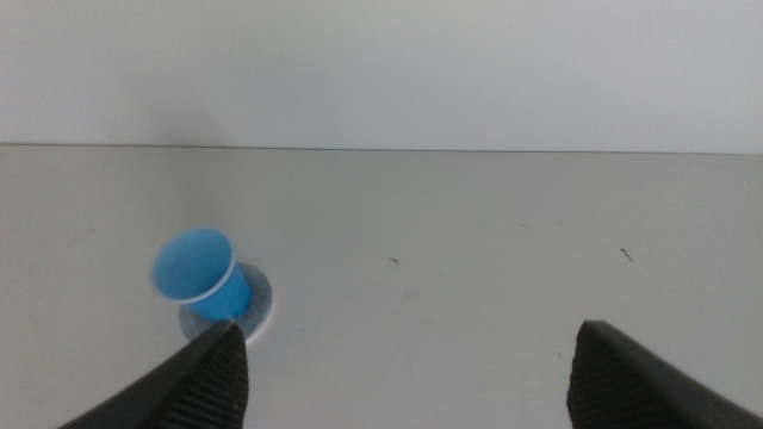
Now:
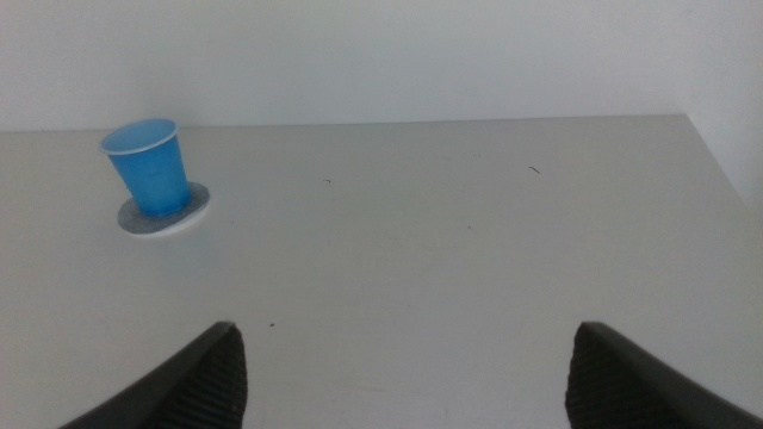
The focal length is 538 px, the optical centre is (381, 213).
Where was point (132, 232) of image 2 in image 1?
hidden
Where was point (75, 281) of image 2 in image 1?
hidden
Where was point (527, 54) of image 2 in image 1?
[617, 97]
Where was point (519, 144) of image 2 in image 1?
[601, 201]
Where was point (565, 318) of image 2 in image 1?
out of view
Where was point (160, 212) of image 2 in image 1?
hidden
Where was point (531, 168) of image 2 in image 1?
[618, 247]
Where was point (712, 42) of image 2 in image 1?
out of view
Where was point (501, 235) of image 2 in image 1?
hidden
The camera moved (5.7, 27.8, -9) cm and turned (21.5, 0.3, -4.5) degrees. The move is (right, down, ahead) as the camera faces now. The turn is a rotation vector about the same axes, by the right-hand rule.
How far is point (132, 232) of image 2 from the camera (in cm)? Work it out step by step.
Match in image 1: hidden, so can't triangulate
Estimated depth ≈ 49.9 cm
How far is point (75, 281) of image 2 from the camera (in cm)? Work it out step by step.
Match in image 1: hidden, so can't triangulate
Estimated depth ≈ 44.8 cm
